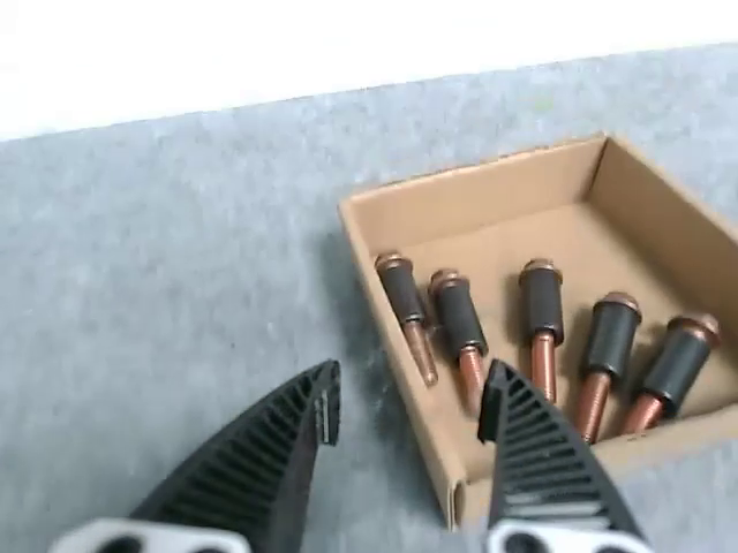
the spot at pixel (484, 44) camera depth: 40.4 cm
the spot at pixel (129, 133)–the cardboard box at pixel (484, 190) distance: 27.9 cm
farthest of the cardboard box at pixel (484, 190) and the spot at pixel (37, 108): the spot at pixel (37, 108)
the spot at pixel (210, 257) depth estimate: 28.6 cm
